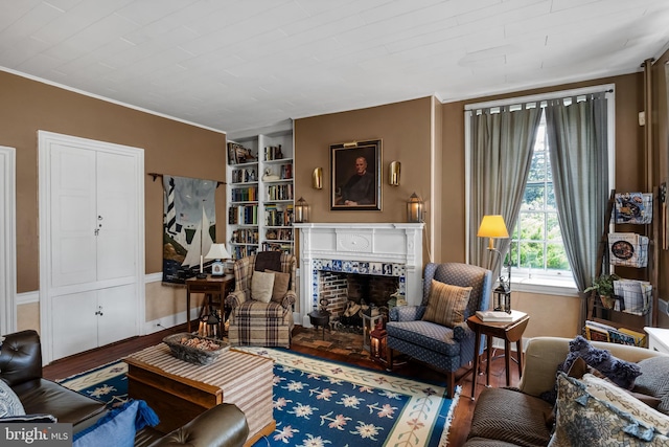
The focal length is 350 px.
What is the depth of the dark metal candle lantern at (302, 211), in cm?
462.5
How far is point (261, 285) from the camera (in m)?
4.238
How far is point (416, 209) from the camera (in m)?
3.803
